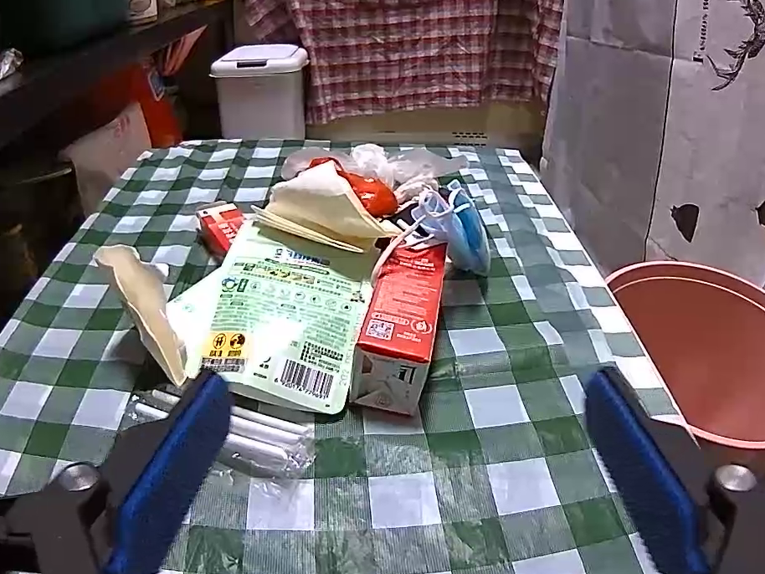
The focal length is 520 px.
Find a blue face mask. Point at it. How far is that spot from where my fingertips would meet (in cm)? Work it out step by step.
Where the fingertips would meet: at (409, 367), depth ≈ 13.1 cm
Blue face mask: at (453, 219), depth ≈ 35.0 cm
Ahead = object depth - fingertip depth = 35.0 - 13.1 = 21.9 cm
Right of the fingertips ≈ 3.0 cm
Down from the fingertips ≈ -4.4 cm
Total distance = sqrt(ahead^2 + right^2 + down^2) = sqrt(21.9^2 + 3.0^2 + (-4.4)^2) = 22.5 cm
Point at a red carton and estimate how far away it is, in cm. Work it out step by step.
Pixel: (392, 355)
Opposite edges: (365, 317), (436, 331)
Apparent size = sqrt((436 - 365)^2 + (331 - 317)^2) = 72 px
Physical size ≈ 3.9 cm
Distance = focal length * physical size / apparent size = 520 * 3.9 / 72 = 28.2 cm
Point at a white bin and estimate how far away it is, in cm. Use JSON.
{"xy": [258, 79], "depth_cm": 100.1}
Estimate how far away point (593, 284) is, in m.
0.403
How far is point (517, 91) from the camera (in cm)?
134.4
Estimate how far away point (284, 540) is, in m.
0.204
